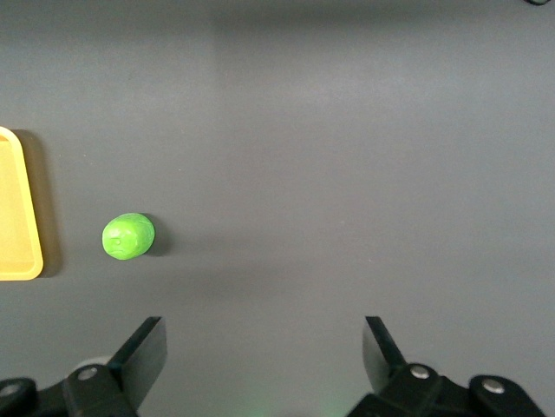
### What's the camera's distance to the apple @ [127, 237]?
53.1 cm

### So how far away from us is the point at [453, 22] in this picture?
51.4 cm

### How much is the distance from the point at [158, 40] to the point at [464, 88]?
49.5 cm

### Is the point at [464, 88] at less than 30 cm from the camera? (Y/N)
N

### Find the distance between the point at [474, 340] and the camera.
62.2 cm

